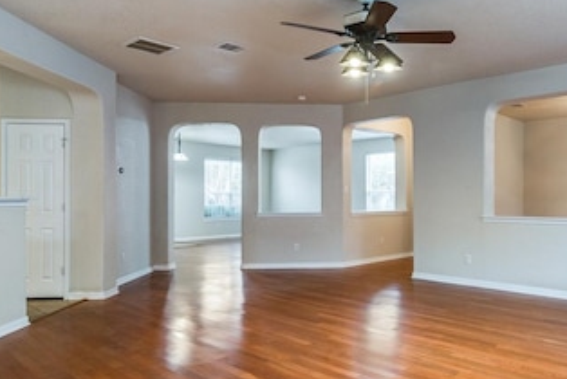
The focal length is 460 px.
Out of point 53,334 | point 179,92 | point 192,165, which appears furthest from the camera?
point 192,165

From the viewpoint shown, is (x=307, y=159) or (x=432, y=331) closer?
(x=432, y=331)

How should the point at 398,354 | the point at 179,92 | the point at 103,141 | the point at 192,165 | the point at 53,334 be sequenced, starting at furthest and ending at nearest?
the point at 192,165, the point at 179,92, the point at 103,141, the point at 53,334, the point at 398,354

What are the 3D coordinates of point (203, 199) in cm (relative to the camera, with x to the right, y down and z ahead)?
(-192, 27, 1267)

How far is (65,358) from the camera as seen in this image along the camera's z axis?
12.4 feet

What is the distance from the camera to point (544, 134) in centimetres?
799

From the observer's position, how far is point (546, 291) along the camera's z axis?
196 inches

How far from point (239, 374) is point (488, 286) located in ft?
12.4

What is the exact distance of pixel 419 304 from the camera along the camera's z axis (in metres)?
4.92

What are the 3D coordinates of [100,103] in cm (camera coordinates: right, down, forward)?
(-201, -98, 585)

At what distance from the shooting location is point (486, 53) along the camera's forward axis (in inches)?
182

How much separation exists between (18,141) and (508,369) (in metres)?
5.67

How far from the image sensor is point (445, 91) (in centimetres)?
612

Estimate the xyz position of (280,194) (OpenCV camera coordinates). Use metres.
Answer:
(0.07, 0.14, 13.76)

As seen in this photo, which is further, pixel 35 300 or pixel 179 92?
pixel 179 92

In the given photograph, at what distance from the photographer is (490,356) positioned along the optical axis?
10.4 ft

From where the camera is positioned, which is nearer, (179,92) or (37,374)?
(37,374)

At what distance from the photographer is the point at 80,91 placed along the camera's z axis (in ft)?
18.7

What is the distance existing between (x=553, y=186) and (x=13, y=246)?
8.07m

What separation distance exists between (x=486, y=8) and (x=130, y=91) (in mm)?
5168

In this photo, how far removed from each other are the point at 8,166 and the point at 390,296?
4.61 m

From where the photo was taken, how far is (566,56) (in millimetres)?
4558

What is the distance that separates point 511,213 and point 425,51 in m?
4.67
